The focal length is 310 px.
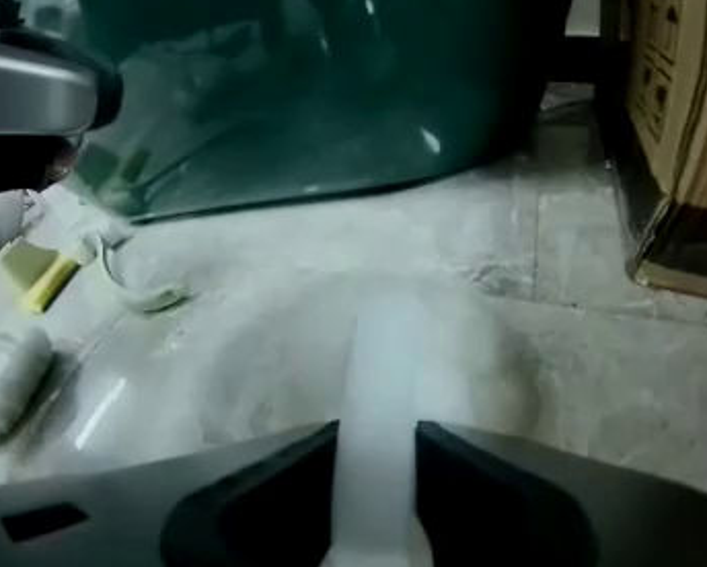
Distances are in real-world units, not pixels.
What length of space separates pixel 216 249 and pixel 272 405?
213 millimetres

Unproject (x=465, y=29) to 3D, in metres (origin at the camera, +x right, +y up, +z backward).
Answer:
(0.083, 0.198, -0.189)

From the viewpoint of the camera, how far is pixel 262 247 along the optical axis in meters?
0.319

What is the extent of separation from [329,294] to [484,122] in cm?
21.8

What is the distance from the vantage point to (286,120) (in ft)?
0.889

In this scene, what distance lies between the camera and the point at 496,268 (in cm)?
21.8

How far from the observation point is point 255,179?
1.112ft

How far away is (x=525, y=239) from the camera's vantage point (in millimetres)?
229

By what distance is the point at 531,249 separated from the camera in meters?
0.220

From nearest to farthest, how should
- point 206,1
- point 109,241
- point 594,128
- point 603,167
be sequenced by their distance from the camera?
point 206,1 → point 603,167 → point 594,128 → point 109,241

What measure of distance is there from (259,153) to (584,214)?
322 millimetres

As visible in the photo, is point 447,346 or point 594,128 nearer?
point 447,346

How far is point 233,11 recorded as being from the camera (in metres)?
0.191

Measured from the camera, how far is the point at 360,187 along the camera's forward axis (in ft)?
1.074

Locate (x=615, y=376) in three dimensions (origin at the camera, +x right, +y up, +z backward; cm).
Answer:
(14.6, -5.6, -13.9)

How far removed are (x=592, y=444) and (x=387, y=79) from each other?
0.959 ft

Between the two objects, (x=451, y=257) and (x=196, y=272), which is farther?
(x=196, y=272)

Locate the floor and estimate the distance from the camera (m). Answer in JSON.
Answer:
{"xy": [656, 344], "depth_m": 0.139}
